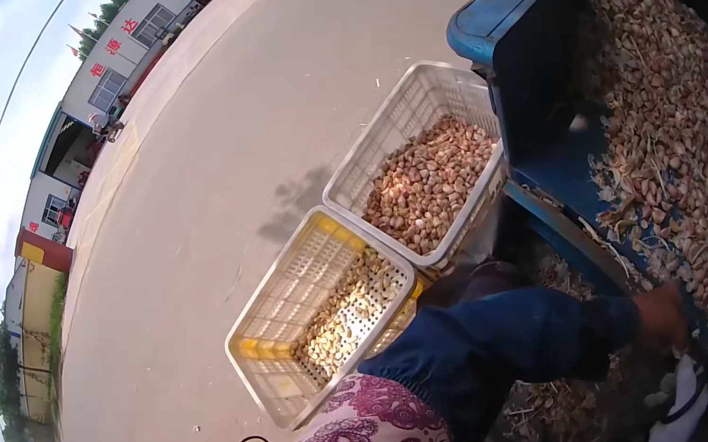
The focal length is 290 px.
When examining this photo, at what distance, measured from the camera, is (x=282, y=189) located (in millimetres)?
1420

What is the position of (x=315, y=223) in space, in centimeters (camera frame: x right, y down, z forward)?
(-10.6, 0.6, 80.9)

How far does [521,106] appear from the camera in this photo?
424 mm

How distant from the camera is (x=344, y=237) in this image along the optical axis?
3.120 feet

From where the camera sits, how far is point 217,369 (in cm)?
121.0

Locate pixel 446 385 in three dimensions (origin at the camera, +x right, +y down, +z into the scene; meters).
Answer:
(0.066, 0.109, 0.168)

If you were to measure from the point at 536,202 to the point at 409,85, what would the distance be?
55.0 cm

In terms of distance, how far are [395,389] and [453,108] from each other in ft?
3.185

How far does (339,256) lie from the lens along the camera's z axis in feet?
3.173

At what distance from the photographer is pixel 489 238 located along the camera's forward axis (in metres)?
0.574

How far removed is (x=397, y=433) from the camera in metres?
0.132

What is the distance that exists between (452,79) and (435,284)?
2.042 ft

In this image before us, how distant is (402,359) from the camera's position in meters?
0.195

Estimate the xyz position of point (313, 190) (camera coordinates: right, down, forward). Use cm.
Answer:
(-18.0, -14.1, 131.3)

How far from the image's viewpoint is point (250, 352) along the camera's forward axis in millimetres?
831
